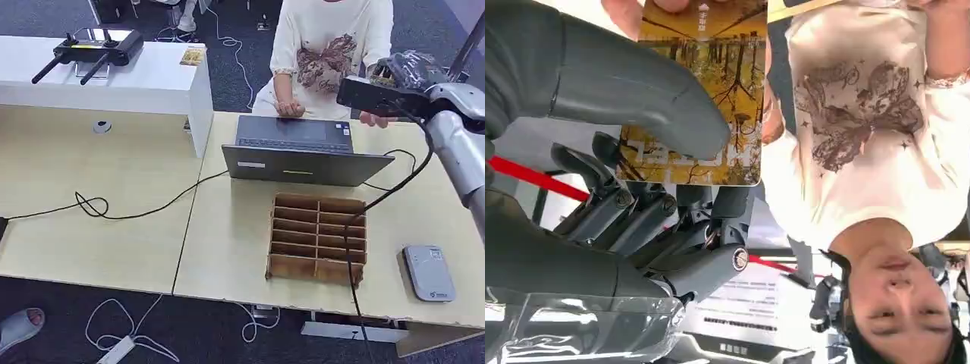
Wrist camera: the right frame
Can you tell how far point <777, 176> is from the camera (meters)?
0.653 m

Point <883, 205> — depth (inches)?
23.6 in

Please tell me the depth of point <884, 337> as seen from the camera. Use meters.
0.482 m

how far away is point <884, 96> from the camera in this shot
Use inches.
26.0 in

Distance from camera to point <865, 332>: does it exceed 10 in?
yes

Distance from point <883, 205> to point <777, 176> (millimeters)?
201 mm

